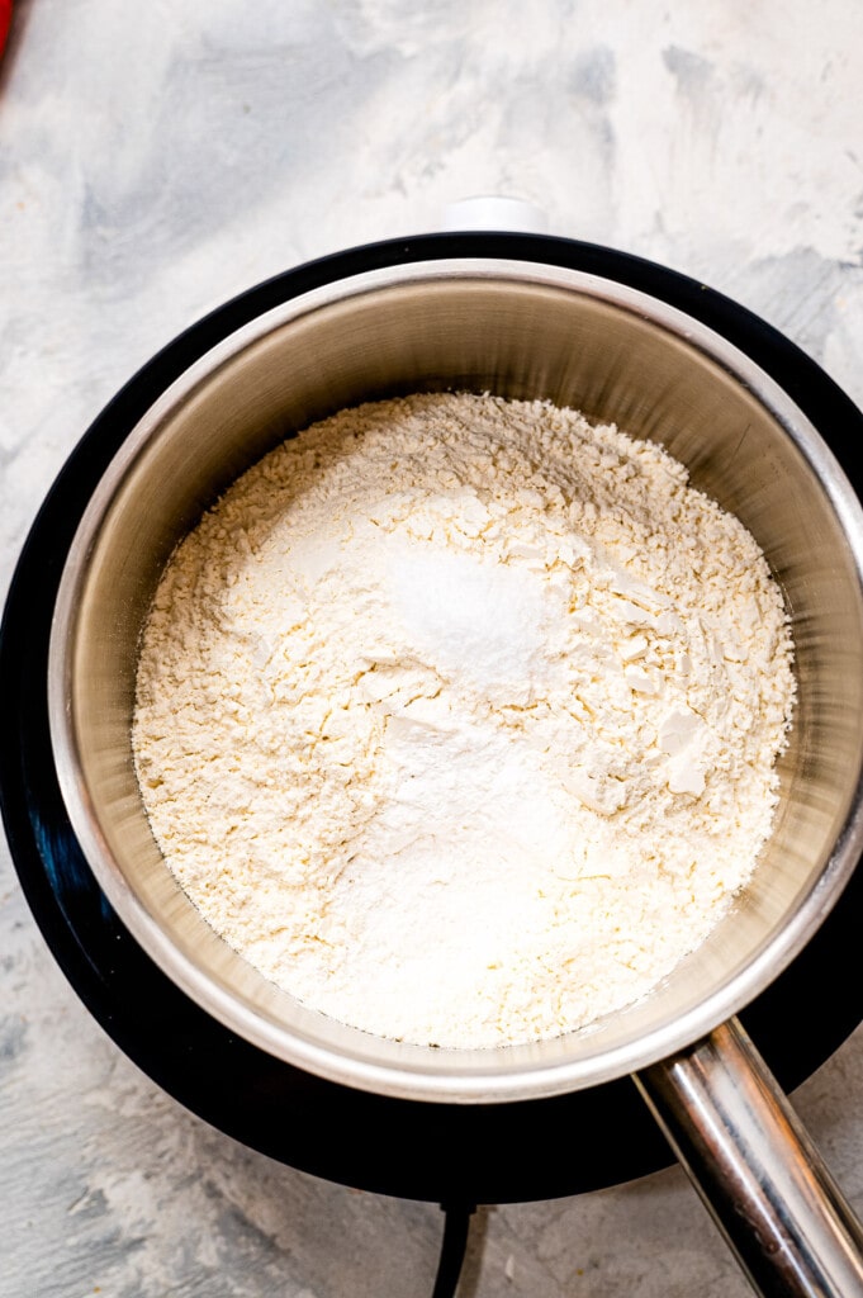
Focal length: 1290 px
depth at the dry ingredient (cm) ... 31.5
width of the dry ingredient in scene (cm) ... 16.0
